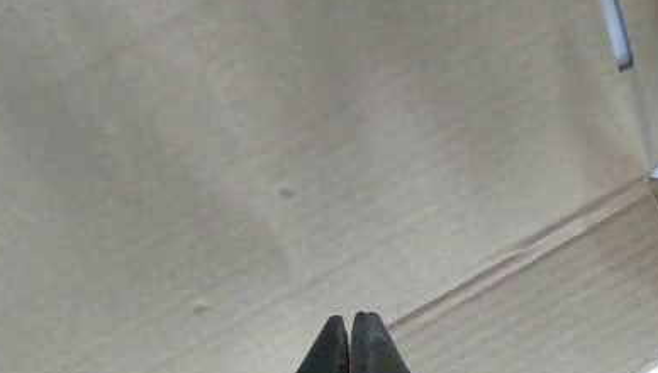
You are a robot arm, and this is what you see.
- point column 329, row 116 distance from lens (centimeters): 16.6
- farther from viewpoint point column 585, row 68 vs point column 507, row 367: point column 507, row 367
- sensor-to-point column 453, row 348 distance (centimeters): 19.6
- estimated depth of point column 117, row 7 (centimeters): 14.9
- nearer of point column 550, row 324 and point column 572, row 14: point column 572, row 14
